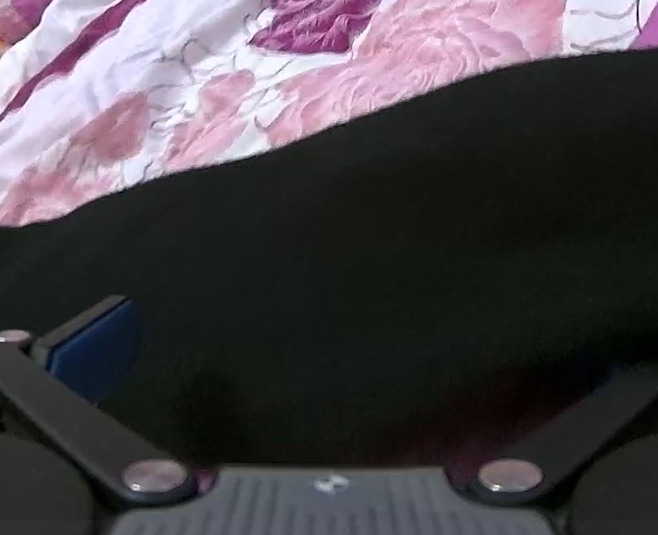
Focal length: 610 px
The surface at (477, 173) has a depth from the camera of 14.1 cm.
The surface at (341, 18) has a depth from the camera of 29.4 cm.
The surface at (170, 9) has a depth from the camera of 43.0 cm.
